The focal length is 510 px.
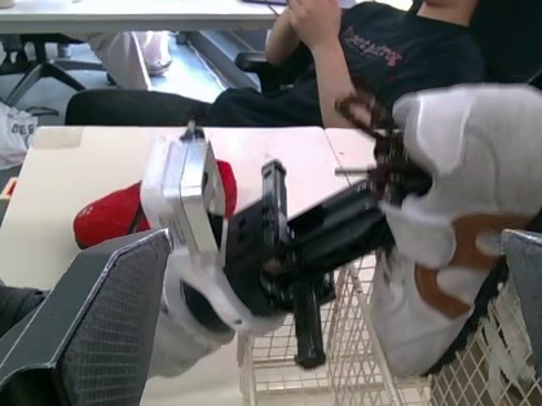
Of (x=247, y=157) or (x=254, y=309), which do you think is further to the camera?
(x=247, y=157)

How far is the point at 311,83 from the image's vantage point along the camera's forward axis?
1.02 m

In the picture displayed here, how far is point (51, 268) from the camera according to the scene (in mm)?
491

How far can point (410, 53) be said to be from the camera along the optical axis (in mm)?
969

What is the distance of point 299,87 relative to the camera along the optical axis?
1030 millimetres

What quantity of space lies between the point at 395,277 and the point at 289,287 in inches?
2.09

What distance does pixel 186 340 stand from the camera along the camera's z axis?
0.922 ft

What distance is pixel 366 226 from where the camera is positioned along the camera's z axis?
0.23 m

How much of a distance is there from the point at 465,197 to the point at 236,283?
0.12m

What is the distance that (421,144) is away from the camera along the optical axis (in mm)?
170

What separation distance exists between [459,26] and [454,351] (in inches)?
36.43

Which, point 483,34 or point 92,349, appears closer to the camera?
point 92,349

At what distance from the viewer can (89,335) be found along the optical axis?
69mm

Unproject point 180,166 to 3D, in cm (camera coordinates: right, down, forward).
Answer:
(-3.8, -1.5, 21.6)

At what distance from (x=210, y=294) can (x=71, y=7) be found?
1127mm

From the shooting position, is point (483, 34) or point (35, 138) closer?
point (35, 138)

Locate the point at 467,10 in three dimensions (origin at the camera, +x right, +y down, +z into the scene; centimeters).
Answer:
(40.3, -39.4, 102.2)

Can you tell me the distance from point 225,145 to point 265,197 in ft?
1.44

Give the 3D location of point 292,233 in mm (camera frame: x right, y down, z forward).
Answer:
(11, 15, 249)

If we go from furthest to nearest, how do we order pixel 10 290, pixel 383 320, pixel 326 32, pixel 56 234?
pixel 326 32, pixel 56 234, pixel 10 290, pixel 383 320

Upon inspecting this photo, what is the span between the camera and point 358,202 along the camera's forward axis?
9.13 inches

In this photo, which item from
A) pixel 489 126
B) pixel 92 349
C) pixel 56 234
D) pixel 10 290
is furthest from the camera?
pixel 56 234
